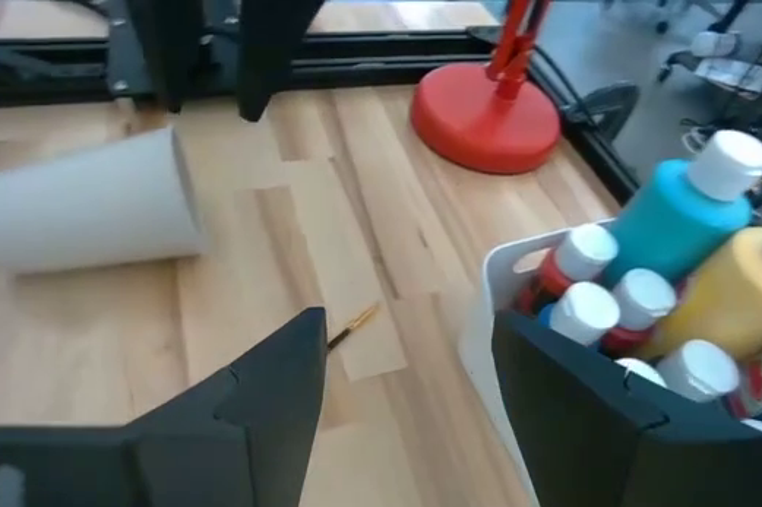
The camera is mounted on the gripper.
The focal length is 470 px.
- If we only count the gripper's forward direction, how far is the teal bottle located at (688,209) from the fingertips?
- Around 12.7 centimetres to go.
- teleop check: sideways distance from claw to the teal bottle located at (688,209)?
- 14.2 centimetres to the right to line up with the teal bottle located at (688,209).
